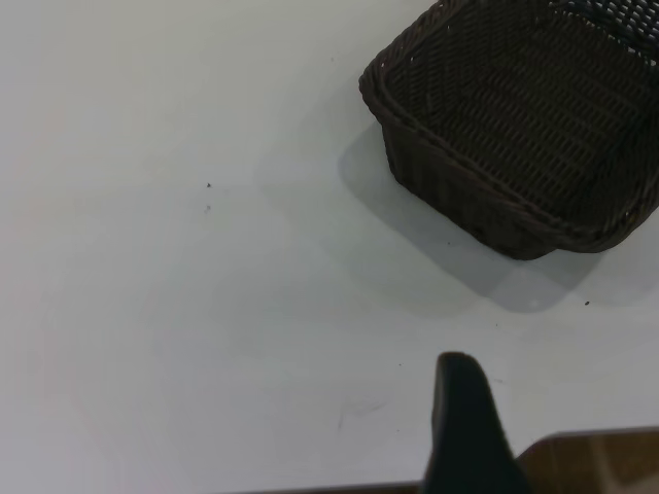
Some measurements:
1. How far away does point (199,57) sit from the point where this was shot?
555 millimeters
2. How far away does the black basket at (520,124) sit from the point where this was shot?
507 millimeters
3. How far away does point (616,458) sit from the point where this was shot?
405 millimeters
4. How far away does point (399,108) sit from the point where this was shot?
400 millimeters
